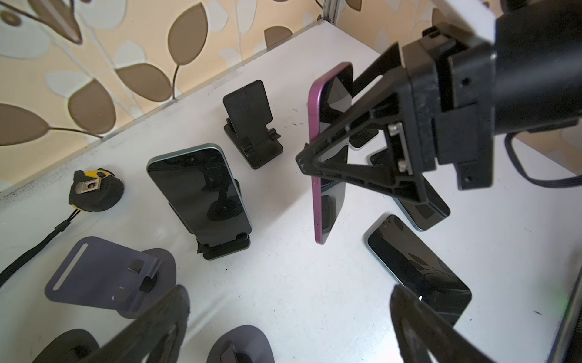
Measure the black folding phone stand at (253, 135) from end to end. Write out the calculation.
True span ~ 12.6 cm
Edge pixels: (238, 89), (263, 165)
Span in pixels = sqrt((263 - 238)**2 + (165 - 89)**2) = 80 px
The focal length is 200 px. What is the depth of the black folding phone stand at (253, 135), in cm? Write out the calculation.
Distance = focal length * true span / span in pixels = 200 * 12.6 / 80 = 31.5 cm
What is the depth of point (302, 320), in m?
0.274
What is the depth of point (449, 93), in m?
0.085
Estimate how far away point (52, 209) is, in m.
0.333
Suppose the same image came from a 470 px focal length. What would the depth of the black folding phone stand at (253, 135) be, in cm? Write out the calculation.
Distance = focal length * true span / span in pixels = 470 * 12.6 / 80 = 74.0 cm
